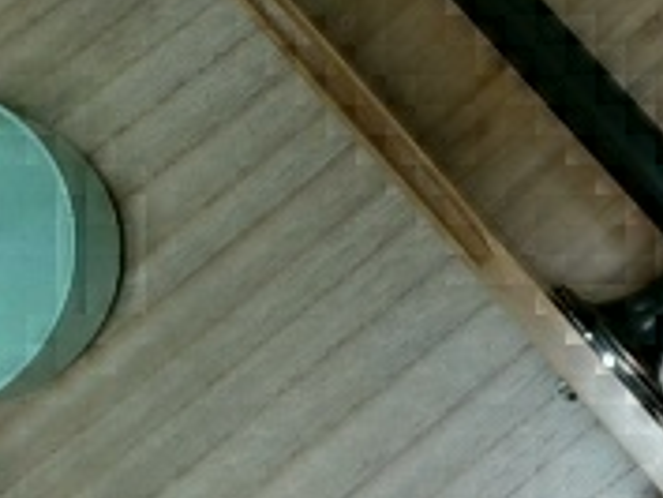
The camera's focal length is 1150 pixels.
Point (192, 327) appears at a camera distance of 0.440 metres.
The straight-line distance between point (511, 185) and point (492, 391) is 0.076 metres.
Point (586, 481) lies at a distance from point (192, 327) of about 0.154 metres.
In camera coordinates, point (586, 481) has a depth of 0.406 metres.
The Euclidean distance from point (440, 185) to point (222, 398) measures 0.141 metres.
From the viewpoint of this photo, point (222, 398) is 0.437 metres away.
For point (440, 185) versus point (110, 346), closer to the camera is point (440, 185).
